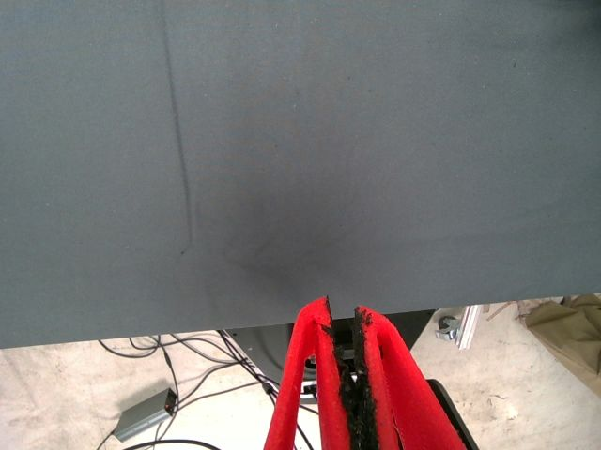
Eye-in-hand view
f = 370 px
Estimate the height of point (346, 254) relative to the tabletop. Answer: approx. 0 millimetres
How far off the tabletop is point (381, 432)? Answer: approx. 192 millimetres
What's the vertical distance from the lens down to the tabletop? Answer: approx. 241 millimetres
